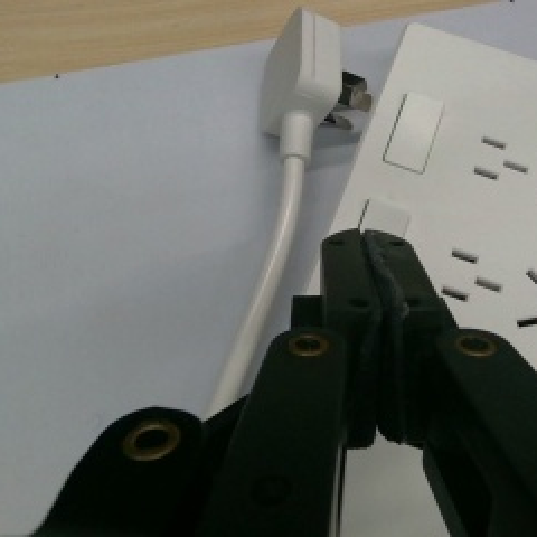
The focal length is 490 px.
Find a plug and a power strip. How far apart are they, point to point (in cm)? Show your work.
Plug: at (307, 83), depth ≈ 15.7 cm
Power strip: at (482, 180), depth ≈ 15.8 cm
Offset across the image ≈ 6.5 cm
Depth offset = 15.8 - 15.7 = 0.1 cm
Distance = √(offset across the image² + depth offset²) = √(6.5² + 0.1²) = 6.5 cm
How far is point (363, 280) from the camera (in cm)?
8.6
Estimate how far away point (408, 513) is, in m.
0.122
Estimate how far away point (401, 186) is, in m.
0.154
